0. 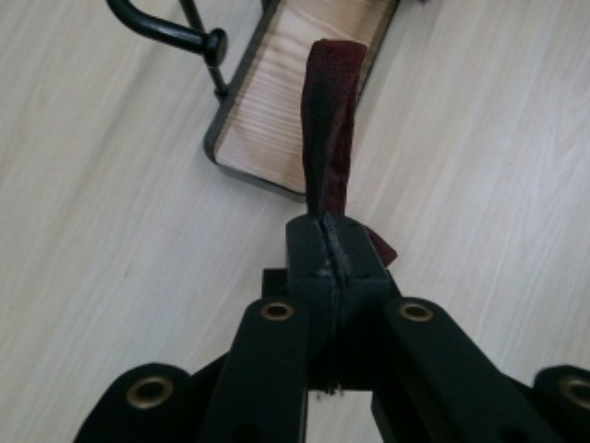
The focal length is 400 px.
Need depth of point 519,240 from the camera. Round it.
I'd estimate 12 in.
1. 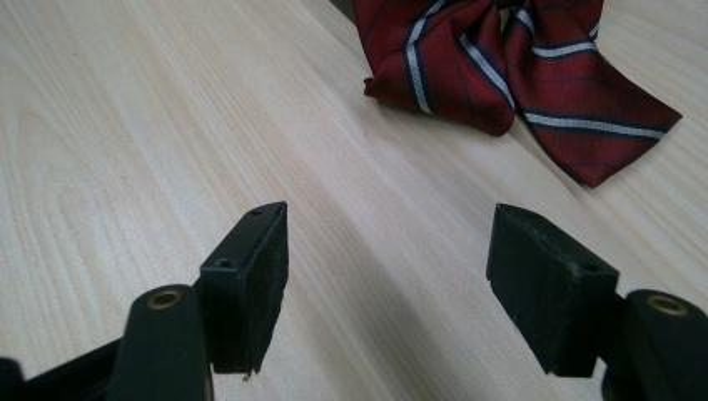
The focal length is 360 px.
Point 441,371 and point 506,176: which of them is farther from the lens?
My answer is point 506,176.
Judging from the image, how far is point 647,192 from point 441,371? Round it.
The distance is about 5 in.
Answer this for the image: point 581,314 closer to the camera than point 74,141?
yes
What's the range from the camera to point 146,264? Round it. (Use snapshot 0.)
I'd say 12 in.
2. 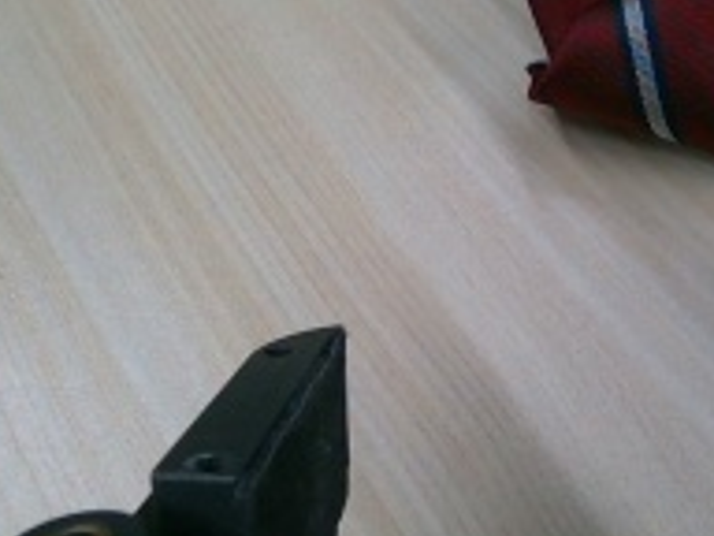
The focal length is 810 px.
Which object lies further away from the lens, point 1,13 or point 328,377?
The farther one is point 1,13.
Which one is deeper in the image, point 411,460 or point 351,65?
Probably point 351,65.
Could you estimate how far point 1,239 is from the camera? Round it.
The depth is 7 in.
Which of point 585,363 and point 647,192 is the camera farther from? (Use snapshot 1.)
Point 647,192 is further.
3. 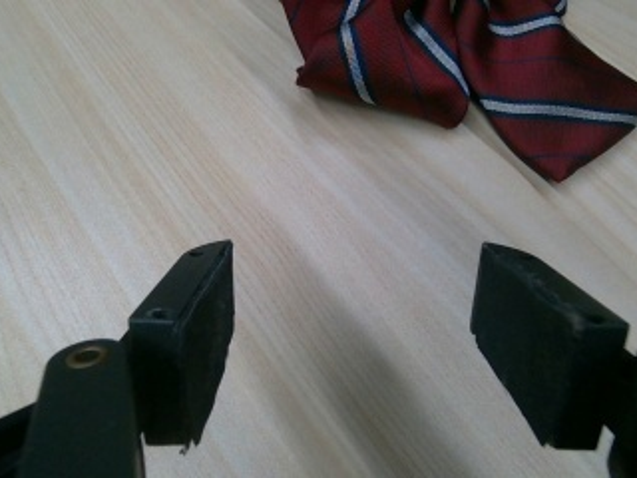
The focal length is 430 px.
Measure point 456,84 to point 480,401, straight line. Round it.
Around 4 in, point to point.
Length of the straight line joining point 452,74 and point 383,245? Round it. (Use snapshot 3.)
Approximately 3 in.
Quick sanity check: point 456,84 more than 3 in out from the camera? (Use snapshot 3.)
yes
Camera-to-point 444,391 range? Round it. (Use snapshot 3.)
I'd estimate 6 in.
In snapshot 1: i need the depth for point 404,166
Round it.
Somewhere near 6 in.
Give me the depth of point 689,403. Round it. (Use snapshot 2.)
6 in.
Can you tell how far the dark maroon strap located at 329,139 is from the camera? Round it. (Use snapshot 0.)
Its depth is about 5 in.
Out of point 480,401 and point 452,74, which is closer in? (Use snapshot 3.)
Point 480,401 is in front.
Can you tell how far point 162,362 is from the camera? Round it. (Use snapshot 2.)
I'd say 6 in.
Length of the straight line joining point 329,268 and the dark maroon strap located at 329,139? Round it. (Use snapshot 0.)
roughly 2 in
